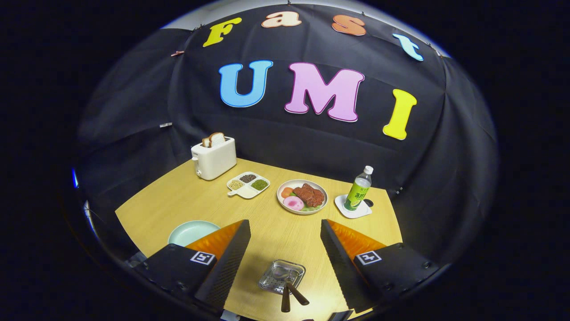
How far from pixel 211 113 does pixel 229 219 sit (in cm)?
68.8

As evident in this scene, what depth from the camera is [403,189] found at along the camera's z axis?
0.71 meters

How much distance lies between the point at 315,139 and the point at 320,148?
0.187ft

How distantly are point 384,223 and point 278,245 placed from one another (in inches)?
15.57

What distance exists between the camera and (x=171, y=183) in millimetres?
540

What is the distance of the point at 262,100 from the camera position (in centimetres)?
62.2

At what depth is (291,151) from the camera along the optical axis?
2.419 feet

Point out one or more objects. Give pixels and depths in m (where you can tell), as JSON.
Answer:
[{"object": "white coaster", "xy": [352, 208], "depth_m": 0.472}, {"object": "spoon", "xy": [291, 287]}]

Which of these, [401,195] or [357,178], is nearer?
[357,178]

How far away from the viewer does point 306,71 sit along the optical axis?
1.615ft

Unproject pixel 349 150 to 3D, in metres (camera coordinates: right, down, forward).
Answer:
(0.291, -0.088, 0.654)

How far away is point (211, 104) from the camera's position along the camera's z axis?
2.281 feet

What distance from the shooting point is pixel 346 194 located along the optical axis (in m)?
0.60

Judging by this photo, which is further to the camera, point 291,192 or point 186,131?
point 186,131

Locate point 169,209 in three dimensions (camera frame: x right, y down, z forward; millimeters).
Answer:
(-464, 192, 398)

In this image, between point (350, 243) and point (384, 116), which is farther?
point (384, 116)

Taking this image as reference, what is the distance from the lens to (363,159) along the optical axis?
66.0 cm

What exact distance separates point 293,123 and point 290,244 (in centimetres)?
56.4
